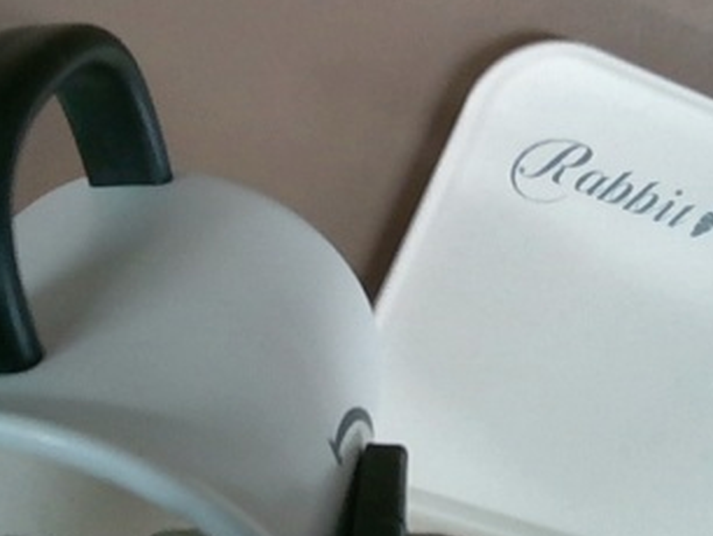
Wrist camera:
Query: Is the cup seen at column 147, row 364 farther from the camera than pixel column 639, row 64, or is it the other way around?
Result: Of the cup seen at column 147, row 364 and pixel column 639, row 64, the camera is farther from pixel column 639, row 64.
Query: Depth comparison between pixel column 523, row 294 and pixel column 110, row 278: which is farther?
Result: Between pixel column 523, row 294 and pixel column 110, row 278, the greater distance from the camera belongs to pixel column 523, row 294.
